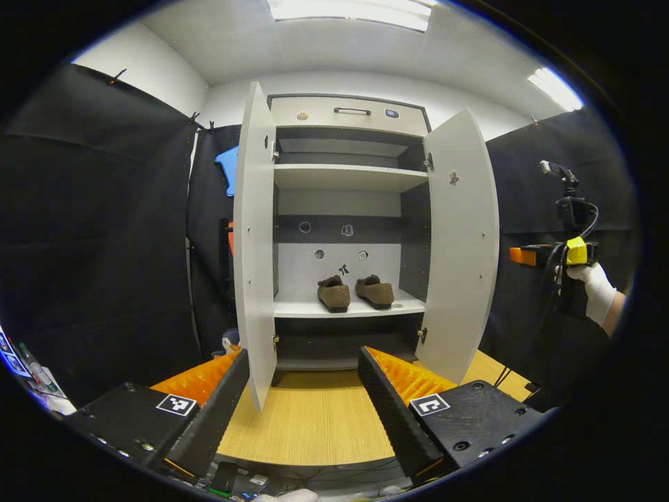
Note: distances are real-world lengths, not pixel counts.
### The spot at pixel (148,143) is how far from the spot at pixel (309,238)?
74.3 cm

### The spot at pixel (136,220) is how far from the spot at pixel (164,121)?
47.1 cm

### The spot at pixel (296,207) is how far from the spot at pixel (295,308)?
39.1 cm

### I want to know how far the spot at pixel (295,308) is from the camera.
56.3 cm

